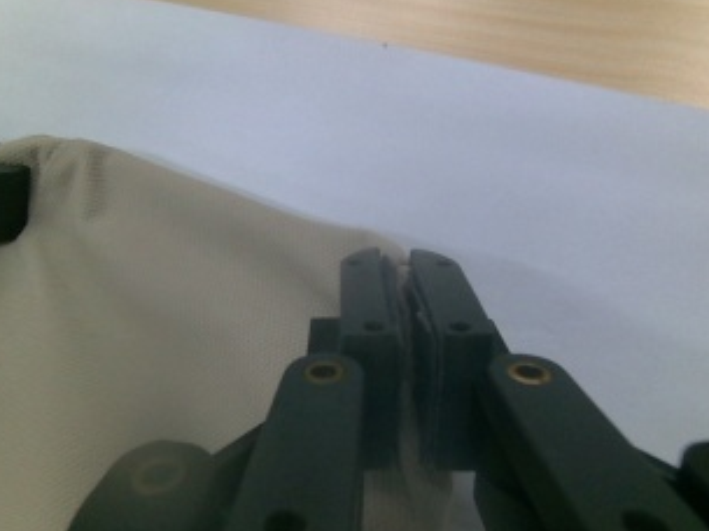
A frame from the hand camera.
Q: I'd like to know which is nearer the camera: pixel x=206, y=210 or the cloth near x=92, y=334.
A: The cloth near x=92, y=334 is nearer the lens.
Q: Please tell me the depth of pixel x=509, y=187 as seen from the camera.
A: Roughly 13.6 cm.
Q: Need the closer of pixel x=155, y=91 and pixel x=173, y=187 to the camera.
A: It's pixel x=173, y=187.
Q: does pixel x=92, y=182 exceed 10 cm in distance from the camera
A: yep
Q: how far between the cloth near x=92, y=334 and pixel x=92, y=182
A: 6.2 cm
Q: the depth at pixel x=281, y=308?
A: 11.1 cm from the camera.
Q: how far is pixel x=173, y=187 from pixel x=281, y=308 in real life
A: Best guess: 6.5 cm.
